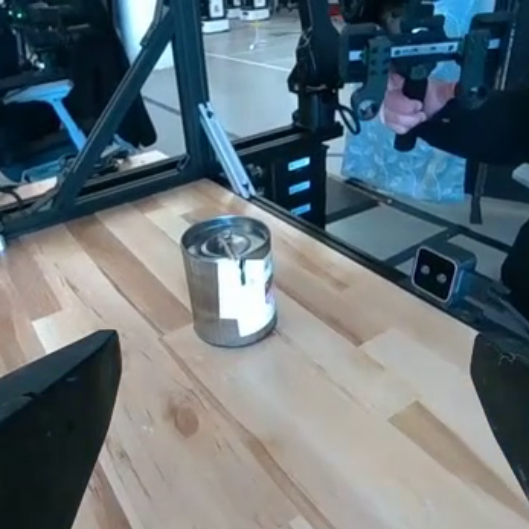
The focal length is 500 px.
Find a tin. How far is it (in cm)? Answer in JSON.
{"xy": [227, 256], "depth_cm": 39.1}
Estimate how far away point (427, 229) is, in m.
2.504
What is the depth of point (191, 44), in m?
0.665
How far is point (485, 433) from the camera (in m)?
0.343
